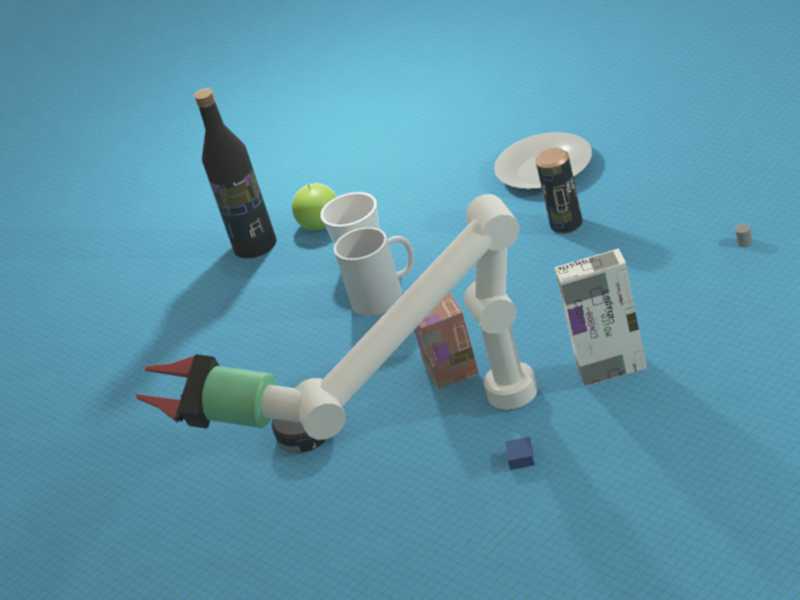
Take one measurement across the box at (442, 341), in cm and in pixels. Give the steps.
Physical size ≈ 7.3 cm
Edge pixels: (419, 348), (467, 334)
Size in pixels = √((467 − 419)² + (348 − 334)²) = 50 px
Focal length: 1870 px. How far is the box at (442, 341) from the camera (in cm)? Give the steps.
Depth = focal length × physical size ÷ size in pixels = 1870 × 7.3 ÷ 50 = 273.0 cm
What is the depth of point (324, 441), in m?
2.682
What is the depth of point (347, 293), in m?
2.922
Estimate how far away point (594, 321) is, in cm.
259.0
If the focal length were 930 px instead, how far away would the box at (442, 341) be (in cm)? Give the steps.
Depth = focal length × physical size ÷ size in pixels = 930 × 7.3 ÷ 50 = 135.8 cm
